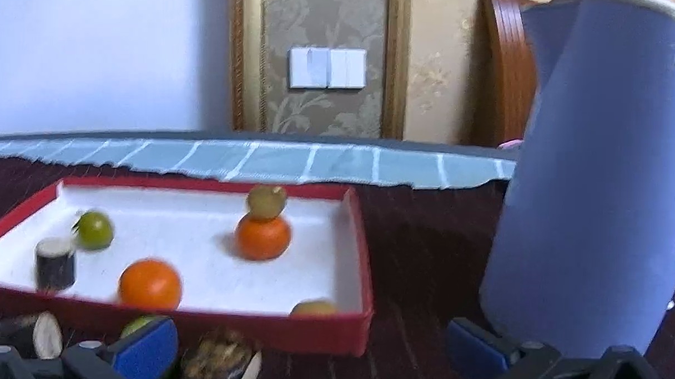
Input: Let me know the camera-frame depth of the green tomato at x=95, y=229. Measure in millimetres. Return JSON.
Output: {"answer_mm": 319}
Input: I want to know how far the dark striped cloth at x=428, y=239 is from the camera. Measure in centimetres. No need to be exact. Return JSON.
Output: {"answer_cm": 37}
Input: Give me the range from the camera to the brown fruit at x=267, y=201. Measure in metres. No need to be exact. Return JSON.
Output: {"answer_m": 0.31}
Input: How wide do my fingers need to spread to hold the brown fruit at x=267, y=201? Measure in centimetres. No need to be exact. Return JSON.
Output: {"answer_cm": 3}
